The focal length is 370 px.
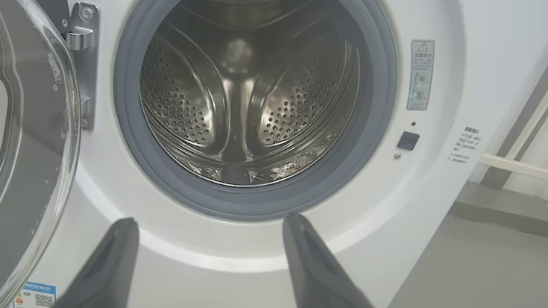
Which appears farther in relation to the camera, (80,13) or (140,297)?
(140,297)

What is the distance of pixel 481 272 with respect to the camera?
111.3cm

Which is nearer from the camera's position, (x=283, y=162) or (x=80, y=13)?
(x=80, y=13)

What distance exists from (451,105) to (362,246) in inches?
8.41

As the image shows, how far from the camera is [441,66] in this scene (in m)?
0.443

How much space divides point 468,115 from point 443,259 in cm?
78.5

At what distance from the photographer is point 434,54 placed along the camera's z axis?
0.437m

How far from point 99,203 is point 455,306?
88.1 centimetres

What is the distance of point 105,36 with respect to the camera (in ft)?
1.192

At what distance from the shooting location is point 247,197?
20.34 inches

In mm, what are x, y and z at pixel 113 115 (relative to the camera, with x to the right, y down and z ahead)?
(-181, -43, 401)

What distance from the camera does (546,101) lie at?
138.9cm

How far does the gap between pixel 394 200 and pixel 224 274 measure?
0.827ft

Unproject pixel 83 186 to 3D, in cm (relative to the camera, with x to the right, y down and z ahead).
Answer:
(-23.2, 4.0, 42.7)

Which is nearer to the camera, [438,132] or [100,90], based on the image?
[100,90]

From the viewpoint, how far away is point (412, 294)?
3.082 ft

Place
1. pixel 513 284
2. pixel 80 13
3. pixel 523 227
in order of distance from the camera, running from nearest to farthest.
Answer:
pixel 80 13 < pixel 513 284 < pixel 523 227

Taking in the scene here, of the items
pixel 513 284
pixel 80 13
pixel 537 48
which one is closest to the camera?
pixel 80 13

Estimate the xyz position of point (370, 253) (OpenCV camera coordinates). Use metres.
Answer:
(0.131, 0.140, 0.543)

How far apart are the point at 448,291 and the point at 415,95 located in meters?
0.731

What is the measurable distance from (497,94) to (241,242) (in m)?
0.360

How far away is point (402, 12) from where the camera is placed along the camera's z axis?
0.408 meters

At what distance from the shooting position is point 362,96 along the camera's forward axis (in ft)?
1.515
